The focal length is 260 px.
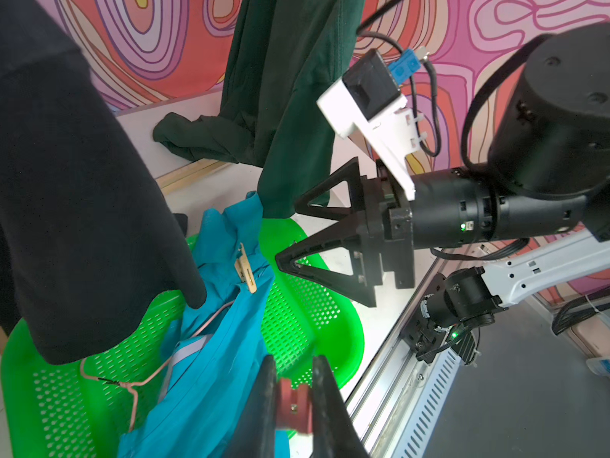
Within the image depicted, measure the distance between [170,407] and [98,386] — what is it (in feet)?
0.441

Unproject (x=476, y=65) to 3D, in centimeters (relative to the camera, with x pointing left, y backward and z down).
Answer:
(-36.7, -56.9, -33.0)

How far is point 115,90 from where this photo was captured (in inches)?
21.24

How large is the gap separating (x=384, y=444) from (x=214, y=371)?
291mm

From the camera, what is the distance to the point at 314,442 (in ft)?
0.220

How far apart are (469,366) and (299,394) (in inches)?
22.79

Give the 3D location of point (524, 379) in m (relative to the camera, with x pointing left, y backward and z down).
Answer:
(-0.441, -0.549, 0.285)

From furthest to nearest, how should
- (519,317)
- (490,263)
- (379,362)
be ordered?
(519,317), (379,362), (490,263)

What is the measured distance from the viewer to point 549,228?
0.186 meters

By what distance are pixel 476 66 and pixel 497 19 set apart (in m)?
0.078

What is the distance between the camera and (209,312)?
1.196 feet

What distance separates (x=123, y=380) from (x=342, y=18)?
46.8cm

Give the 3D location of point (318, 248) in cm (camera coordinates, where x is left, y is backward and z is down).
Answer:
(-0.9, -18.8, 1.3)

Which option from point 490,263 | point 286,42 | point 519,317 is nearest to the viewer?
point 286,42

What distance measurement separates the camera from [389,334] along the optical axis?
506 millimetres

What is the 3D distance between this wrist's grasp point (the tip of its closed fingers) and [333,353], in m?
0.321

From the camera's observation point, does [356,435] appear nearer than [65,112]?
Yes

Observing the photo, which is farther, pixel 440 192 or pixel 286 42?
pixel 286 42

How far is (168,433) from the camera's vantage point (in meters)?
0.250

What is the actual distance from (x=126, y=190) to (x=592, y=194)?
0.270 m

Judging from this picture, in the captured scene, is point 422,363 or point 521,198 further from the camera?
point 422,363

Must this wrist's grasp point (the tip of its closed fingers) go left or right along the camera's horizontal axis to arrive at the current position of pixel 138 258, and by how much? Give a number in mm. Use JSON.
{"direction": "left", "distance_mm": 98}

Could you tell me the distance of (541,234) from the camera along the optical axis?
193 millimetres

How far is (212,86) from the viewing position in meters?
0.720

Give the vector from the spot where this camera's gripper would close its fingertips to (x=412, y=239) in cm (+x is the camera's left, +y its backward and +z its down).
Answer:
(-7.6, -7.8, -4.3)

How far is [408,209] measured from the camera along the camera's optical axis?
6.49 inches

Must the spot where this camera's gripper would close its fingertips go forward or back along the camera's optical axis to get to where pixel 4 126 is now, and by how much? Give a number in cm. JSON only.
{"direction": "back", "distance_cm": 1.7}
